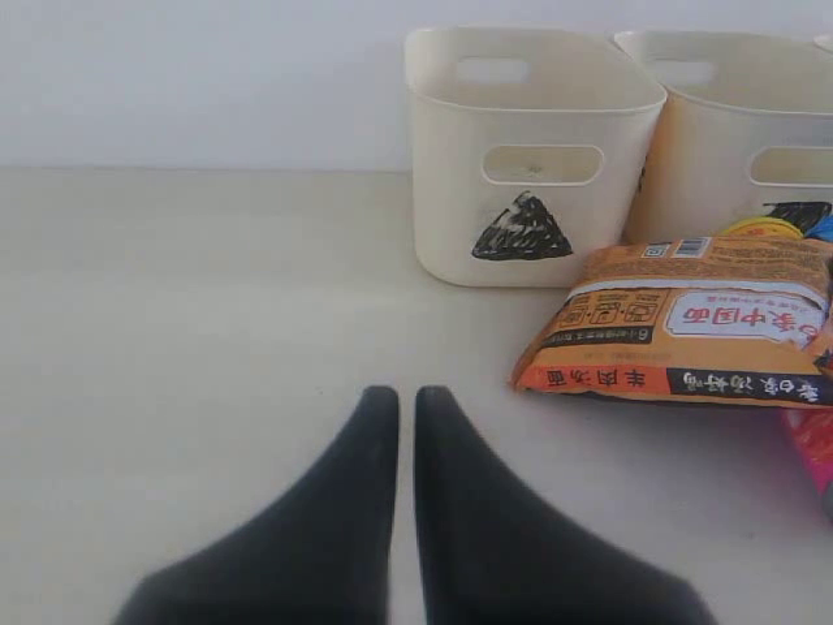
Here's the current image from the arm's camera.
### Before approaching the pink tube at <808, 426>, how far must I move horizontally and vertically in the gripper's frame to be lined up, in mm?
Go 202 millimetres right and 114 millimetres down.

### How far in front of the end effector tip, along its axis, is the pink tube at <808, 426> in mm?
Still 186 millimetres.

